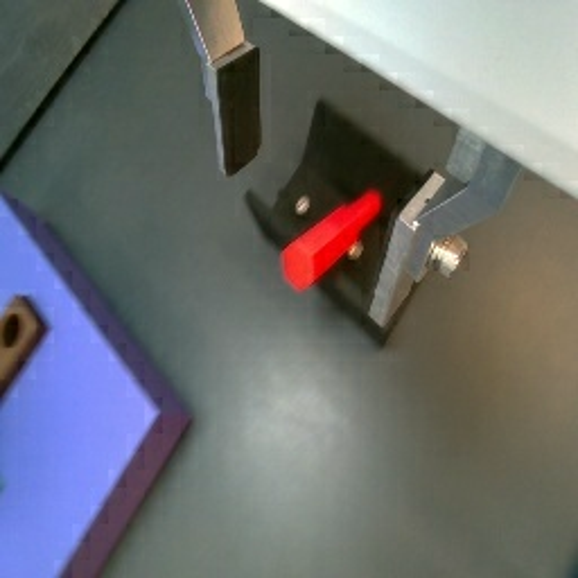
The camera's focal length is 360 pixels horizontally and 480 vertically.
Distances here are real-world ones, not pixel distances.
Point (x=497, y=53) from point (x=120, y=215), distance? Around 33 centimeters
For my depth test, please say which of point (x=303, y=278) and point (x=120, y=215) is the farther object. Point (x=120, y=215)
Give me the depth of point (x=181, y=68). Around 35 centimeters
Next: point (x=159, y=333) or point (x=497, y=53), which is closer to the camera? Point (x=497, y=53)
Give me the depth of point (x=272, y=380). Around 27 centimeters
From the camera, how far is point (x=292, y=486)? Around 25 centimeters
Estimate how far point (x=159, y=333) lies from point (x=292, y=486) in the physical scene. Around 14 centimeters
